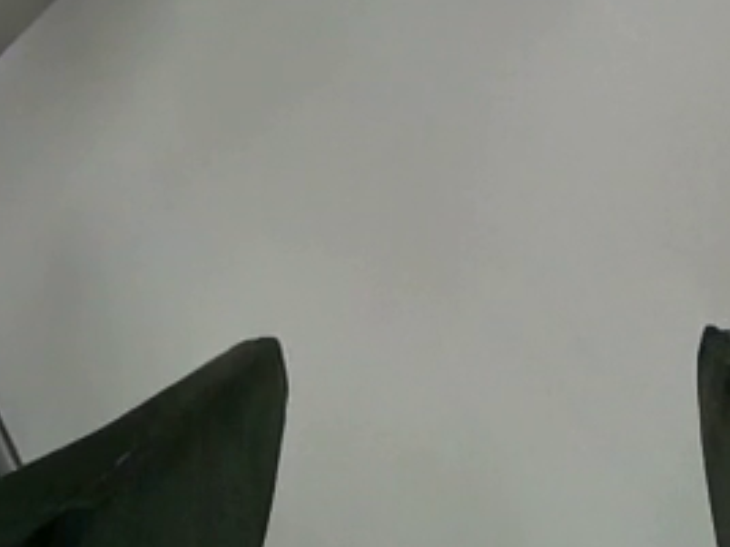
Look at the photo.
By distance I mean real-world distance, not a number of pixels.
The distance separating the spot at pixel (123, 235) and the spot at pixel (502, 249) is roughly eight inches.
The estimated depth of the spot at pixel (578, 232) from the camera is fifteen inches.
The spot at pixel (437, 172) is at a depth of seventeen inches.
The camera is separated from the spot at pixel (4, 297) by twenty-one inches.
Comparing the spot at pixel (502, 249) with the spot at pixel (123, 235), the nearer to the camera is the spot at pixel (502, 249).
The spot at pixel (597, 327) sits fifteen inches from the camera.
A string stretched from the spot at pixel (728, 161) to the spot at pixel (597, 327) would measure three inches.
